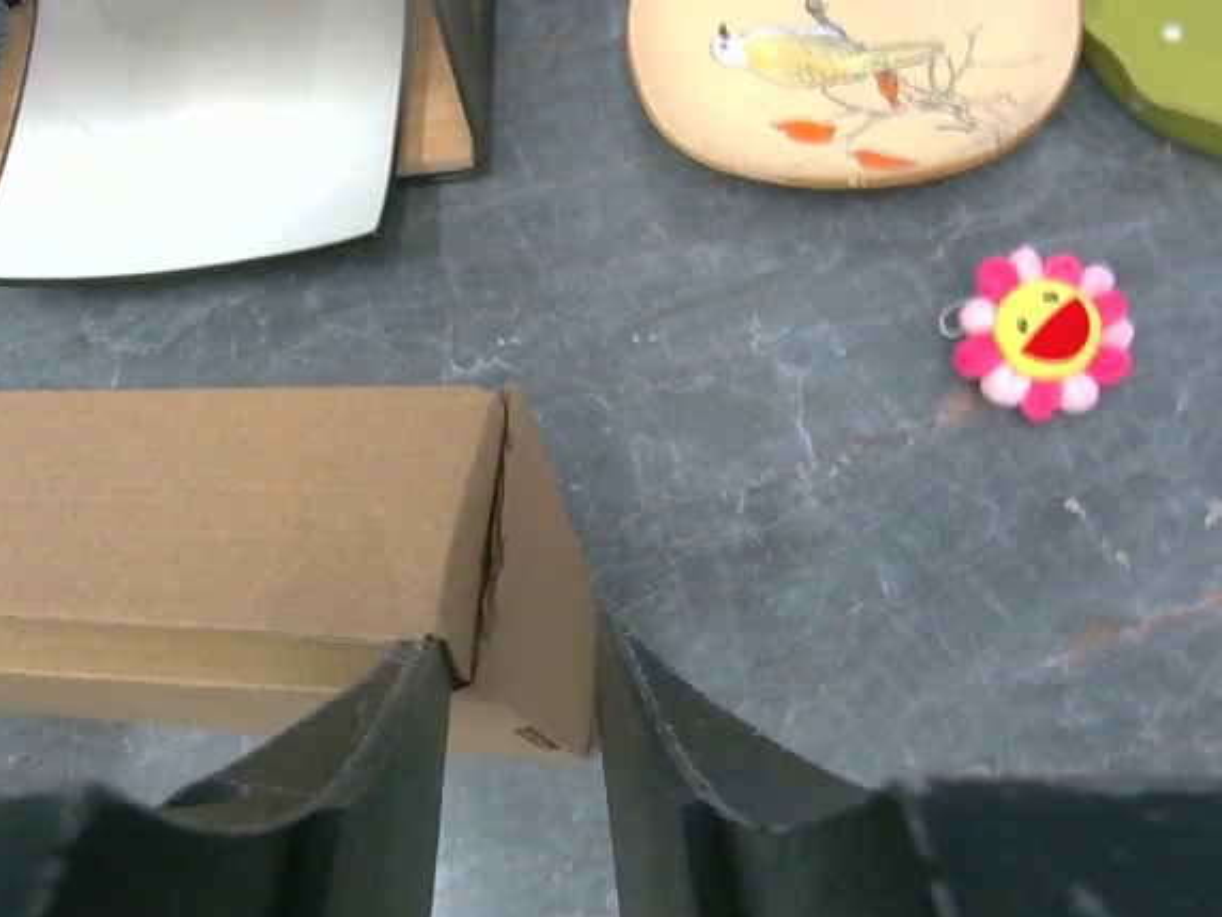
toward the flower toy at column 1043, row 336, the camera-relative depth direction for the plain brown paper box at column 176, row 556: farther
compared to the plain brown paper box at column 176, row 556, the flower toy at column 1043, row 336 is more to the right in this shot.
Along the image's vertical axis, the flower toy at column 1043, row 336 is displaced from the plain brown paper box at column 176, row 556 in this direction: up.
